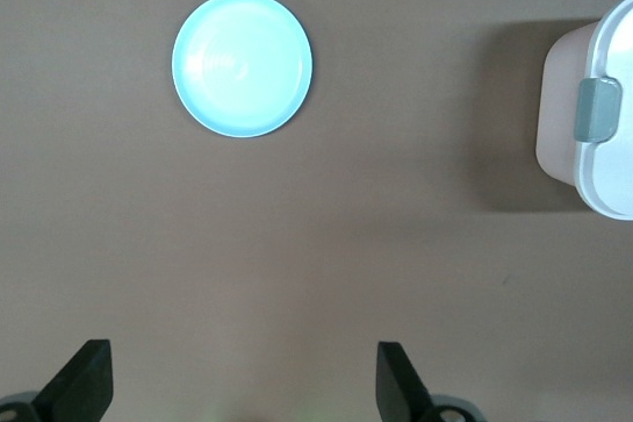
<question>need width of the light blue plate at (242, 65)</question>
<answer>Around 7.4 inches across.</answer>
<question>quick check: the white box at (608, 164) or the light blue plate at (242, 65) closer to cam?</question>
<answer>Looks like the white box.</answer>
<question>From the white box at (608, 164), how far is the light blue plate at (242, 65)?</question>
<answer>Around 17.2 inches, point to point.</answer>
